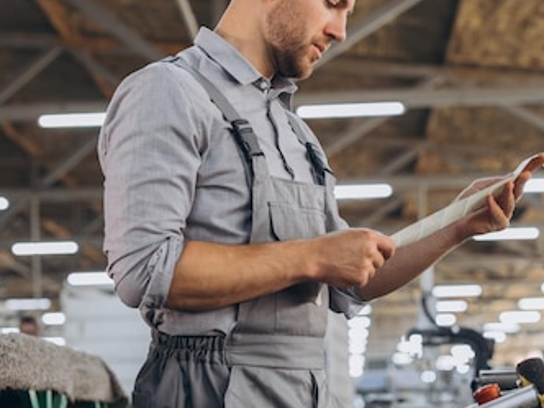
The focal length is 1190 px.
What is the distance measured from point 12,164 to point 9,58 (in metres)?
3.79

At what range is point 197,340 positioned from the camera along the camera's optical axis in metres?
1.90

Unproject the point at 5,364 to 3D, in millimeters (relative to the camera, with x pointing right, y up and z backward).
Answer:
(-604, -364, -2694)

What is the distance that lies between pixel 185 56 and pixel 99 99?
11094mm

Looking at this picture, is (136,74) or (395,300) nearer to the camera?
(136,74)

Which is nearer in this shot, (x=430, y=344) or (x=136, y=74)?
(x=136, y=74)

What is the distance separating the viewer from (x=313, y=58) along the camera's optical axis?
2.08m

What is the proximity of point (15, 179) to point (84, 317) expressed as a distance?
23.3 feet

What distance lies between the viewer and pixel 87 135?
14.2 m

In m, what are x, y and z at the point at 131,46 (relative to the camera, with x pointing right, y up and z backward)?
(-1.13, 1.27, -9.52)

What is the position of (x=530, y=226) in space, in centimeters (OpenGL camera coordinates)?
(355, -31, -1632)

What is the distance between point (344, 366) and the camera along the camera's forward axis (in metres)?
11.5

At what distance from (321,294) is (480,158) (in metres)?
13.1

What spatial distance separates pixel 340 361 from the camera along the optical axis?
10.9 meters

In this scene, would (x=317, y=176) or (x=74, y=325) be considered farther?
(x=74, y=325)

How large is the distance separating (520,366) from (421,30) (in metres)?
8.82

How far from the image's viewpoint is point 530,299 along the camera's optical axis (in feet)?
82.8

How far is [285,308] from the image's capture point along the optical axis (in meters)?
1.95

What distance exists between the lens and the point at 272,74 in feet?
6.98

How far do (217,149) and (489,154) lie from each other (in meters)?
12.8

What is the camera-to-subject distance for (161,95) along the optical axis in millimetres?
1881

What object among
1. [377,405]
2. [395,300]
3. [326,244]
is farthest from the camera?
[395,300]

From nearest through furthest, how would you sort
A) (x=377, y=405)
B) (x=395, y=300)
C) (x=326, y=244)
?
(x=326, y=244), (x=377, y=405), (x=395, y=300)
